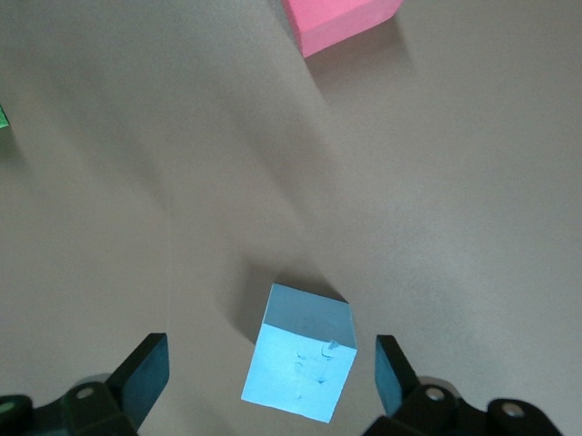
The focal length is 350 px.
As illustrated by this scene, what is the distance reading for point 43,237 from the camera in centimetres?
27.1

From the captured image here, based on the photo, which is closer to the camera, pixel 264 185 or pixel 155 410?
pixel 264 185

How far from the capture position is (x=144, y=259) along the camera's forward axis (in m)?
0.271

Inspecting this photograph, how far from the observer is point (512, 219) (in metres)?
0.244

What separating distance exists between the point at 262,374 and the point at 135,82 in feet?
0.691

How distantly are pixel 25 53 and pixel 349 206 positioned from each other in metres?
0.244

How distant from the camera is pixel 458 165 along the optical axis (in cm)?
23.7

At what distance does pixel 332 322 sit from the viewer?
24.1 centimetres

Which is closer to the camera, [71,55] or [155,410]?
[71,55]

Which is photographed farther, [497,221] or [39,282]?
[39,282]

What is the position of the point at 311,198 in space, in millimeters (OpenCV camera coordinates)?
(12, -17, 250)

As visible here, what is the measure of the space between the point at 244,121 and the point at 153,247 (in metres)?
0.118

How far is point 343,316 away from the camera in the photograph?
251 millimetres

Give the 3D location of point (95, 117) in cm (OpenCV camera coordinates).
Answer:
(-13.8, -7.3, 24.5)

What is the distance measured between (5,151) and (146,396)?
0.232 metres

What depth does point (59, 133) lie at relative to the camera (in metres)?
0.249

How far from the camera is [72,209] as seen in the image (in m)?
0.264

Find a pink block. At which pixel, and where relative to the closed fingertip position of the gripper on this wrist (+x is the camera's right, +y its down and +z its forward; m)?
(341, 24), offset (0.035, -0.163, 0.014)
